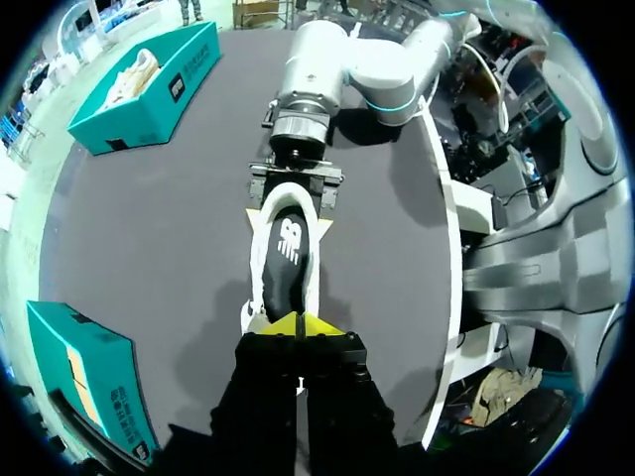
what's the gap in depth from point 226,275 to point 420,255
Report lengths in millimetres. Number only.
55
How far off is point 414,332 from whoever took this picture, in millimetres? Number only.
325
Can you tell me which is farther away, point 324,344 or point 393,104?
point 393,104
Who's closer to the camera, point 459,353 or point 206,240?
point 206,240
